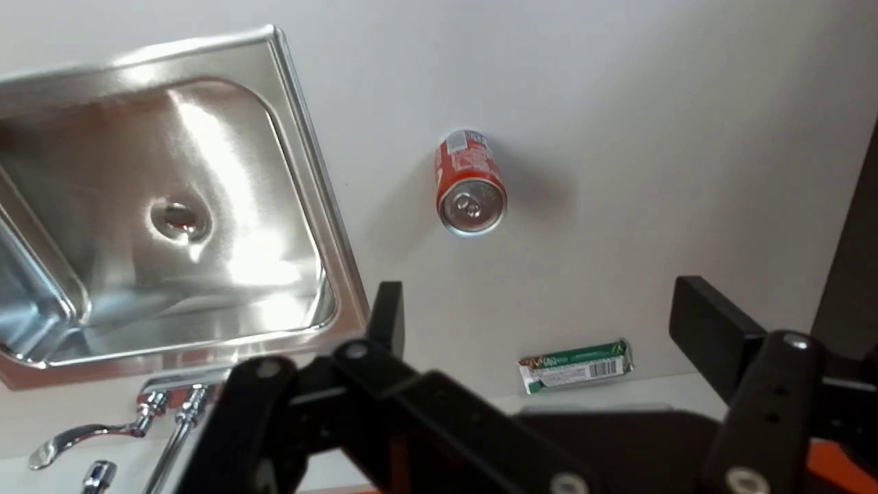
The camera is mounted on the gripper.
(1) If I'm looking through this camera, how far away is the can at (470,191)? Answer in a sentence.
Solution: The image puts the can at (470,191) at a depth of 38.6 cm.
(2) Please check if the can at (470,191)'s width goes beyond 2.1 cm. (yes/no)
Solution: yes
